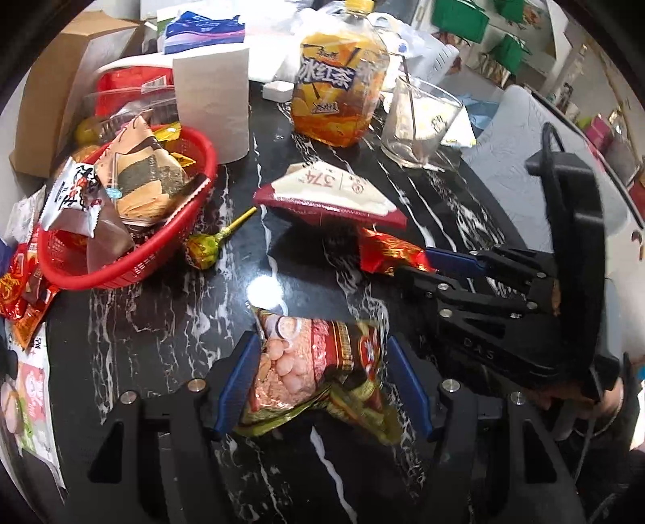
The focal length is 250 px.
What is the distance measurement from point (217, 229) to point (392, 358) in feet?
0.56

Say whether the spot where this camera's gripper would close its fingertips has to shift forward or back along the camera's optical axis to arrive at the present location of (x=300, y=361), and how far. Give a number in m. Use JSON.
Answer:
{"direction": "back", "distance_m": 0.020}

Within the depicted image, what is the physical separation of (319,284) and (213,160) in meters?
0.12

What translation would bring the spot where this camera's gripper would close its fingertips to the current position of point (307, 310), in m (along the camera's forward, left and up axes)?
(0.046, 0.010, 0.007)

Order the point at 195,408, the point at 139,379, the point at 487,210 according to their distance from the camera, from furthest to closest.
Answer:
1. the point at 487,210
2. the point at 139,379
3. the point at 195,408

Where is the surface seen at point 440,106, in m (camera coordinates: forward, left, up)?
(0.206, -0.132, 0.185)

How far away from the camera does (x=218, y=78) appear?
0.15m

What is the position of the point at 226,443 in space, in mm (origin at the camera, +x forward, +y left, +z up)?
(121, 60, -108)

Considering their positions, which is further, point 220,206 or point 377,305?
point 220,206

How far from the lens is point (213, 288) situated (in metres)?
0.17

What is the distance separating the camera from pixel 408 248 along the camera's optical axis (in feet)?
0.62

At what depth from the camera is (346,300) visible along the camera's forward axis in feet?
0.61

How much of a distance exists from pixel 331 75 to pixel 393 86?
22.5cm

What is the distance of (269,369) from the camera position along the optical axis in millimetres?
111

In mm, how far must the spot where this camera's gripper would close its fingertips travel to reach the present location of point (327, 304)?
52

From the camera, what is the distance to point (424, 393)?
7.3 cm

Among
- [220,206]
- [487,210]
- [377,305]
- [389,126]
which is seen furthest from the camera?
[487,210]

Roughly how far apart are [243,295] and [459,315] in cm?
14.3

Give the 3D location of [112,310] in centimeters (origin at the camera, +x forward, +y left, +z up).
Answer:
(14.4, 16.7, -3.0)

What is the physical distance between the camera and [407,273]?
7.08 inches

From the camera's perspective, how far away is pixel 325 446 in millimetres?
132

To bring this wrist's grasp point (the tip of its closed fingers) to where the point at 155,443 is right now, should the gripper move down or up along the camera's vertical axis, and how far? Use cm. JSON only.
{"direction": "down", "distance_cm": 2.5}

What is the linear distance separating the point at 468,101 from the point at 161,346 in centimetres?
194.4

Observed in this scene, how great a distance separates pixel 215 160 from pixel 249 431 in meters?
0.18

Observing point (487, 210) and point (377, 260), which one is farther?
point (487, 210)

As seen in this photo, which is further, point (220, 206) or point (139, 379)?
point (220, 206)

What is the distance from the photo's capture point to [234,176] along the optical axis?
0.23 metres
